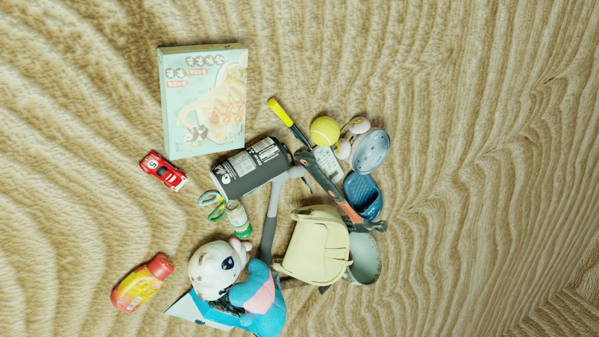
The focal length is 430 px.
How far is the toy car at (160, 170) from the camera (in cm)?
78.9
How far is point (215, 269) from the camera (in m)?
0.912
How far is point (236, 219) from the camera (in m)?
0.909
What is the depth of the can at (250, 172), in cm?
85.6
